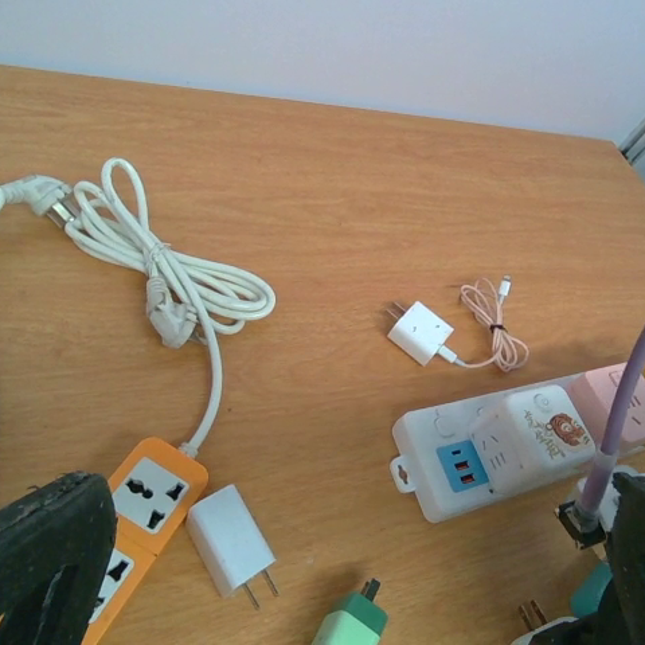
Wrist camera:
Side of the gripper the plug at pixel (x=419, y=332) is on (as seen in the image): right
Toward the plug at pixel (x=419, y=332), the small adapter at pixel (x=356, y=621) must move in the image in this vertical direction: up.
the depth move for the plug at pixel (x=419, y=332) to reach the small adapter at pixel (x=356, y=621), relative to the camera, is closer
